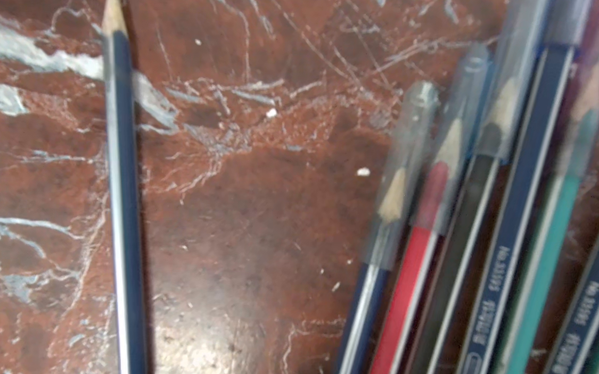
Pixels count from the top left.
[request] Estimate depth: point <212, 177>. (Unit: metres) Tell me briefly.
[reply] The distance between the lens and point <212, 177> is 0.106 m.
[request] Say how far point <346, 282> is from the dark blue capped pencil at pixel <360, 330>. (Unit: metres) Answer in a sentence.
[reply] The real-world distance between point <346, 282> and the dark blue capped pencil at pixel <360, 330> is approximately 0.013 m.
[request] Can you tell how far the dark blue capped pencil at pixel <360, 330> is from the camera (metres)? Answer in a sentence.
[reply] The dark blue capped pencil at pixel <360, 330> sits 0.093 m from the camera.
[request] Could you check if point <136, 23> is closer to the camera than 0.059 m? (Y/N)
[reply] N
[request] depth from camera for point <343, 226>
(Unit: metres) Tell me briefly.
[reply] The depth at point <343, 226> is 0.102 m.
[request] camera to point <346, 282> distance pls
(Unit: metres) Answer in a sentence.
[reply] In this image, the depth of point <346, 282> is roughly 0.101 m.
[request] From the camera, how far is point <58, 347> (metres)? Tell me briefly.
[reply] The distance between the lens and point <58, 347> is 0.105 m.
[request] From where this photo was taken, how far away is point <301, 59> (metres)? Answer in a sentence.
[reply] From the look of it, point <301, 59> is 0.107 m from the camera.
